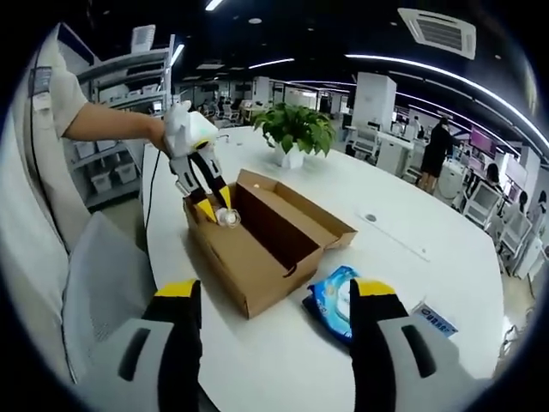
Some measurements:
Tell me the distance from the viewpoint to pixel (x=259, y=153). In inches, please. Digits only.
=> 39.6
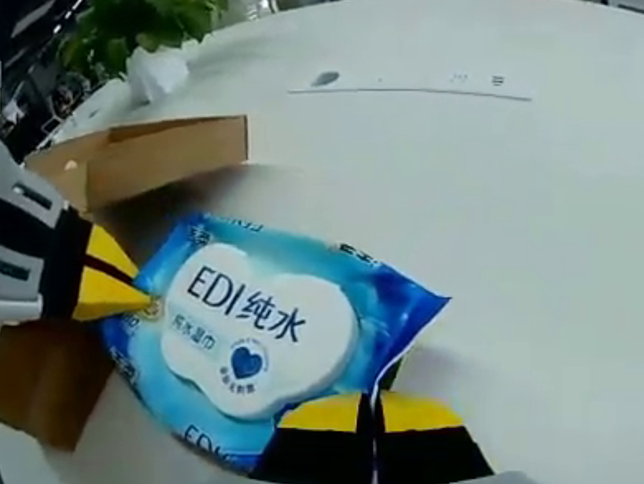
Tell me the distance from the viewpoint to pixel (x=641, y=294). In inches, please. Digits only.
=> 5.0
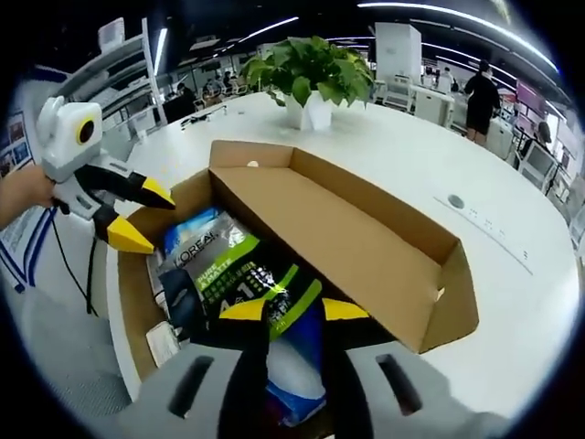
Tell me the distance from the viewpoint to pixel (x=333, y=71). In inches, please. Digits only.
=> 14.9
